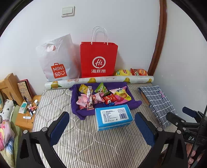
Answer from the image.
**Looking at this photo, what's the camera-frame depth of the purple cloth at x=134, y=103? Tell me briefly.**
About 0.406m.

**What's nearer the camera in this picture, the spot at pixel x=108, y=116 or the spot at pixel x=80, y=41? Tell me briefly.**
The spot at pixel x=108, y=116, by the look of it.

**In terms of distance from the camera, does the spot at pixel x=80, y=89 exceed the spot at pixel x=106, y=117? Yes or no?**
yes

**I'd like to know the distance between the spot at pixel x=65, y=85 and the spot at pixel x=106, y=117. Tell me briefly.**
Roughly 0.332m.

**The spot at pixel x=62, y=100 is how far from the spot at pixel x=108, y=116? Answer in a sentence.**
They're about 0.287m apart.

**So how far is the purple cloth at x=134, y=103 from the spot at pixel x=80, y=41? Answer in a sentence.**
My estimate is 0.518m.

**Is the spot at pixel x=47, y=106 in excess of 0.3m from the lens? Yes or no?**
yes

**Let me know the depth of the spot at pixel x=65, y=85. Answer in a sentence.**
The depth is 0.468m.

